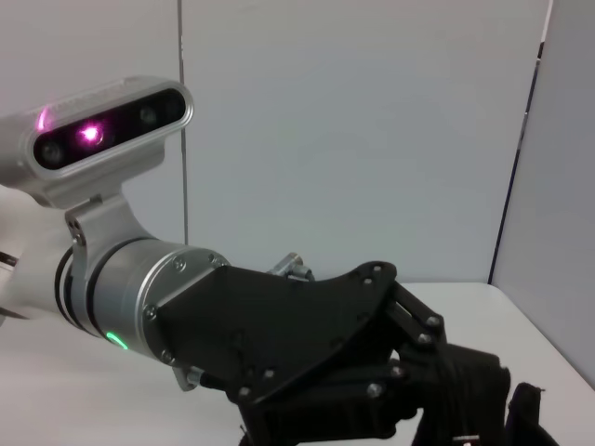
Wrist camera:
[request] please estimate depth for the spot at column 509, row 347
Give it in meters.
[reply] 0.639
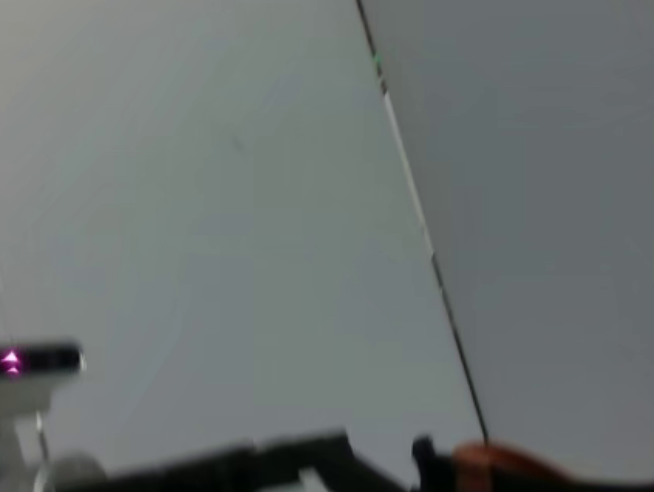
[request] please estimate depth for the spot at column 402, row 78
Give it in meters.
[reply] 0.971
